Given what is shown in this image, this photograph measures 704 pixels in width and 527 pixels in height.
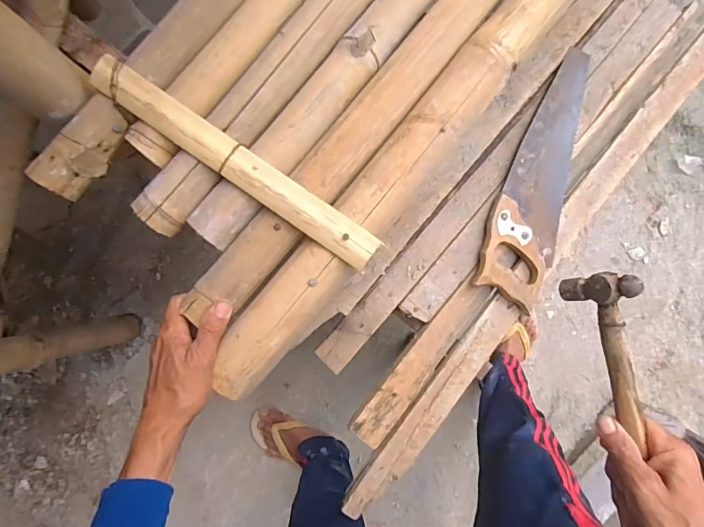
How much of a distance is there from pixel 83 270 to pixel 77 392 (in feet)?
1.10

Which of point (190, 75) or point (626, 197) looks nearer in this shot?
point (190, 75)

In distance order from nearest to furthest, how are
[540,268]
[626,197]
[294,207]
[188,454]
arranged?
1. [294,207]
2. [540,268]
3. [188,454]
4. [626,197]

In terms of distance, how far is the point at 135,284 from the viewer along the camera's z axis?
3.731 feet

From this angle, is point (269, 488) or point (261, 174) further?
point (269, 488)

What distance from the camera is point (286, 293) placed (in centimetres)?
43.1

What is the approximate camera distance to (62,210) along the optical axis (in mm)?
1198

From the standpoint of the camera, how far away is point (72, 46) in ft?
1.54

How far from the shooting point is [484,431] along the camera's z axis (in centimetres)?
94.3

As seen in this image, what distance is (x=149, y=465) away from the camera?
37.5 cm

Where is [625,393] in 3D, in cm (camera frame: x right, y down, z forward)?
(25.9, 12.2, 41.5)

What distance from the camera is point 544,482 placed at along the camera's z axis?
670mm

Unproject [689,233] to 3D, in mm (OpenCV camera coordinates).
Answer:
(952, -86, 1212)

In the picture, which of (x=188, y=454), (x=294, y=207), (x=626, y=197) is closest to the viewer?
(x=294, y=207)

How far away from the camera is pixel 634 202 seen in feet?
3.98

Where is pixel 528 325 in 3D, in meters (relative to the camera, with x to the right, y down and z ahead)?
(0.445, 0.154, 1.095)

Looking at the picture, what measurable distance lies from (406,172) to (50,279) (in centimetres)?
121.5

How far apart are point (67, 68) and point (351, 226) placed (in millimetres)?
318

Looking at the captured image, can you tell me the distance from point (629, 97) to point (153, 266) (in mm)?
1147

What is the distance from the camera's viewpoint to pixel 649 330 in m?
1.24

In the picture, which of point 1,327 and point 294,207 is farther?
point 1,327

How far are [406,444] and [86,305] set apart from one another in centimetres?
94.3

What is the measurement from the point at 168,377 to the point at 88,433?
3.409ft
